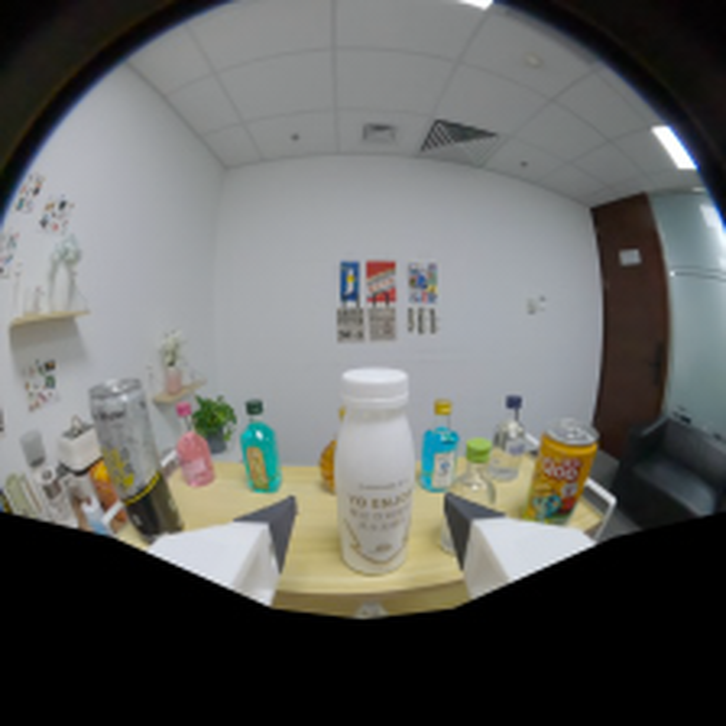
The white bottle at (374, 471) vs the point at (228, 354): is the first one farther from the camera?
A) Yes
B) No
B

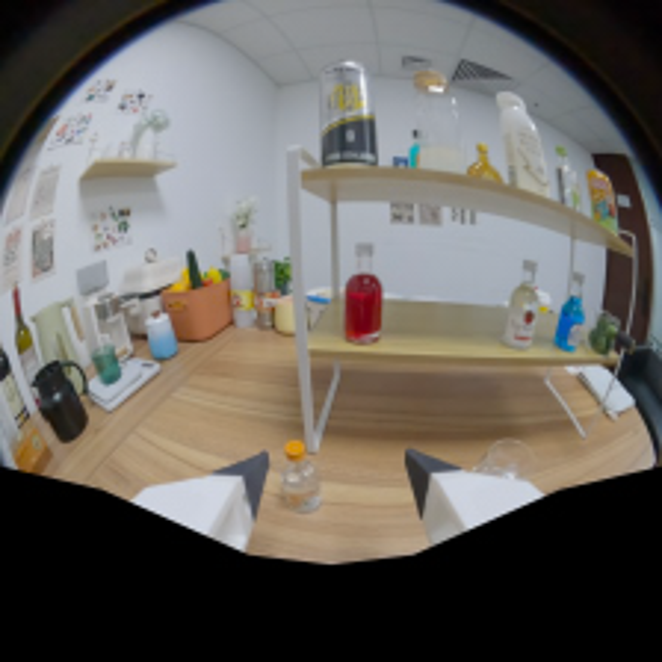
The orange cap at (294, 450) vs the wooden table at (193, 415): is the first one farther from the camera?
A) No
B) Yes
A

